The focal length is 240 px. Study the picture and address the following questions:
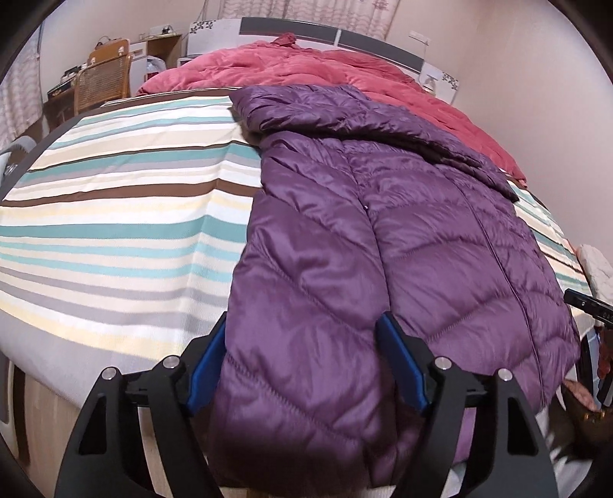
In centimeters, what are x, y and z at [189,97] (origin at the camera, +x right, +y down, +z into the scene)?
(-22.1, -30.0, 32.7)

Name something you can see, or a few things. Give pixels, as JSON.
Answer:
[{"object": "wicker chair", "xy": [101, 80]}]

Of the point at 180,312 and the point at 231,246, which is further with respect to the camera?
the point at 231,246

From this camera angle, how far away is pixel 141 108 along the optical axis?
287 mm

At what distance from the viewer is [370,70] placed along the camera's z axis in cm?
135.5

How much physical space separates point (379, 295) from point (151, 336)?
0.414ft

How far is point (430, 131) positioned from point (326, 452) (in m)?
0.361

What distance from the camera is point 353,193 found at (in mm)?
167

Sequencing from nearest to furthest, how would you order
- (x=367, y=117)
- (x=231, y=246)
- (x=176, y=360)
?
(x=176, y=360) → (x=231, y=246) → (x=367, y=117)

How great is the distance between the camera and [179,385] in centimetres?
6.2

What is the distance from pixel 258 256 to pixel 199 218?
2.69 inches

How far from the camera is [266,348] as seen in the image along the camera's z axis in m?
0.091

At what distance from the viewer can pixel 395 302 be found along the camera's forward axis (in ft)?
0.390

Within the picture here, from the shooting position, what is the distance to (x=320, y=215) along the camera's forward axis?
14.5 centimetres

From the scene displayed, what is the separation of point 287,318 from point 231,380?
1.46 inches

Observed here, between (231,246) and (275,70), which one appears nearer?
(231,246)

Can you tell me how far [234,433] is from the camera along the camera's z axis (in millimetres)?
71

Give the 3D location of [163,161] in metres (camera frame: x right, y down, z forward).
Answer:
(-0.151, -0.101, 0.199)
